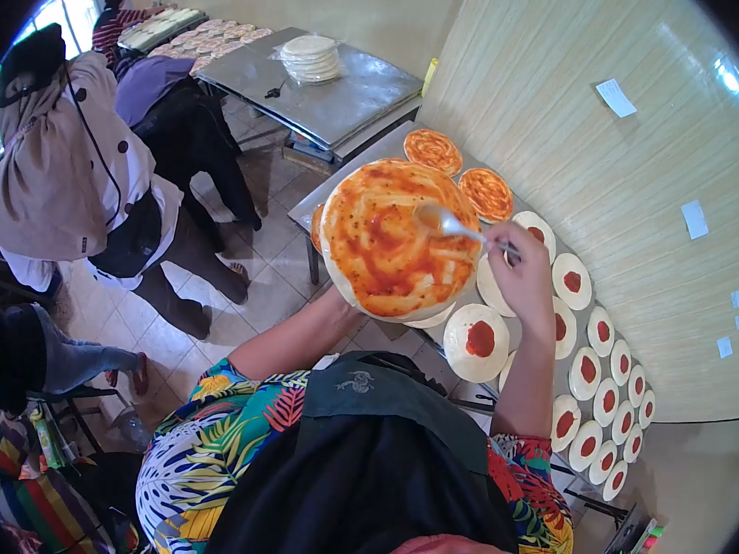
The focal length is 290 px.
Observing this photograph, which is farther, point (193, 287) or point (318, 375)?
point (193, 287)

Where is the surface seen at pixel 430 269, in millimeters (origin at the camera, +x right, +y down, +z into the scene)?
(74, -10, 338)

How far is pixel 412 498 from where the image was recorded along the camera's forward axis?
0.543ft

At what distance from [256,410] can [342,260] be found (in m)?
0.179

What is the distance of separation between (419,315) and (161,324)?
1531 mm

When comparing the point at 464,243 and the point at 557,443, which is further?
the point at 557,443

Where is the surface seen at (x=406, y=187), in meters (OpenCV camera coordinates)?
(0.045, -0.109, 0.332)

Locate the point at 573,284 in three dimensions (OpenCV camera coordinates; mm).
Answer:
(697, 15, 792)

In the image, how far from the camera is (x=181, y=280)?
1.336 metres

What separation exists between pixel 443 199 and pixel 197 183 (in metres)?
1.899

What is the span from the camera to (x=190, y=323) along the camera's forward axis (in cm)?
113.8

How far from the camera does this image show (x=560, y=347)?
697 mm

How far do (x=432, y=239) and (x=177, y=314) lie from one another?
3.735ft

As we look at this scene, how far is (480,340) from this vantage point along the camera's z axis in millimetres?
687

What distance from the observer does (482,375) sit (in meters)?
0.663

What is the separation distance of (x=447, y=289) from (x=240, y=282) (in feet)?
3.703

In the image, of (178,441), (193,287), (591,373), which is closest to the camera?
(178,441)

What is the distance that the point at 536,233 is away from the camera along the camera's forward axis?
0.831m

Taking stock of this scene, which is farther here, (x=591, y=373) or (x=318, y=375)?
(x=591, y=373)

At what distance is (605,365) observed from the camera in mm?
798

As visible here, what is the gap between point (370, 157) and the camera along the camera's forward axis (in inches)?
32.97

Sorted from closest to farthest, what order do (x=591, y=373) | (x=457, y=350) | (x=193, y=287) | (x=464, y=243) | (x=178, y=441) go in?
(x=178, y=441), (x=464, y=243), (x=457, y=350), (x=591, y=373), (x=193, y=287)

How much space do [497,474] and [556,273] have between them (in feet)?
2.664
